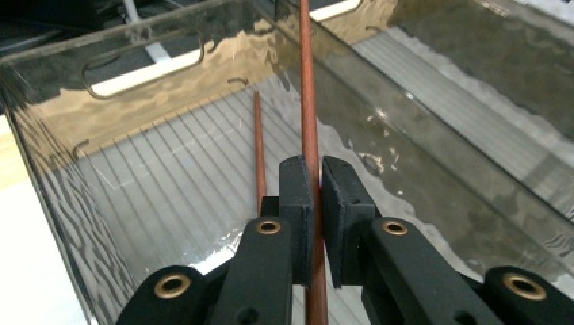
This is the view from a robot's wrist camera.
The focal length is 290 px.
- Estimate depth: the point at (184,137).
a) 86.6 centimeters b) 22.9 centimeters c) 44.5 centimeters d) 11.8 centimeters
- b)
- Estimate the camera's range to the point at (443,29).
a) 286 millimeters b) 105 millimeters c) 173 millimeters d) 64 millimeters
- a)
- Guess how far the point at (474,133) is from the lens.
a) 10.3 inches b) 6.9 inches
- a)
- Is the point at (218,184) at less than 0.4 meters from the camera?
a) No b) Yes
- b)
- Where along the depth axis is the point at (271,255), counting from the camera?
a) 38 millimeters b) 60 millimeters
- b)
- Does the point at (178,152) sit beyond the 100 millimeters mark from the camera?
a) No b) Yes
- b)
